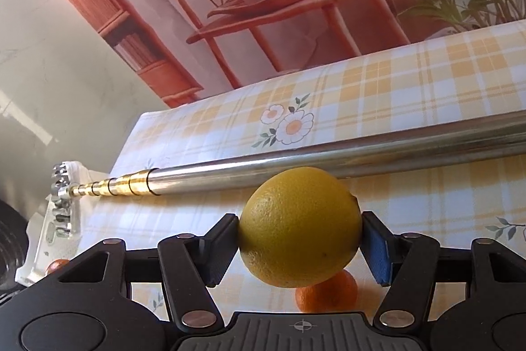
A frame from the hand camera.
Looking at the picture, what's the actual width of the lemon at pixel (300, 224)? ~1.9 inches
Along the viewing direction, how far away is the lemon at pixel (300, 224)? ~4.7 inches
